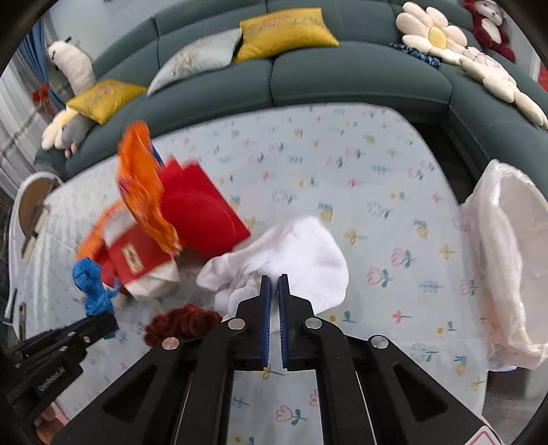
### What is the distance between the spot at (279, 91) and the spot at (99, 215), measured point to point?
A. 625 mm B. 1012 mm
A. 625 mm

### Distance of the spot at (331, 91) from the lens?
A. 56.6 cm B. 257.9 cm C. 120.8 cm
A. 56.6 cm

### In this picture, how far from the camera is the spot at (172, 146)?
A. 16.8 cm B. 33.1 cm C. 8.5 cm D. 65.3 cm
B. 33.1 cm

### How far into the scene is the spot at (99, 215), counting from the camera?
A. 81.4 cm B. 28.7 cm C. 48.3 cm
B. 28.7 cm

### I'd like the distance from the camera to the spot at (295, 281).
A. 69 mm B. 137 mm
B. 137 mm

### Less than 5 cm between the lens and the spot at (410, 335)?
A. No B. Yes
A. No

